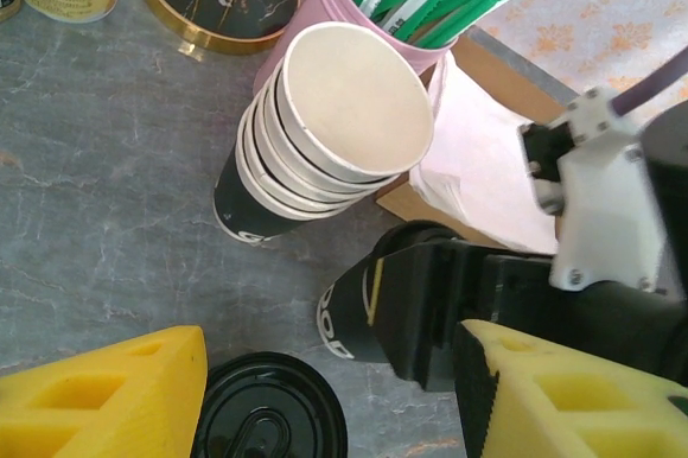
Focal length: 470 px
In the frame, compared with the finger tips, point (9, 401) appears lower.
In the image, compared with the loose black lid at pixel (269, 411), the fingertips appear higher.
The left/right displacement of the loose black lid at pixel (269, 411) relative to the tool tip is 3.2 centimetres left.
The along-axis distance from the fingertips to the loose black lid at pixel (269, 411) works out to 10.7 centimetres.
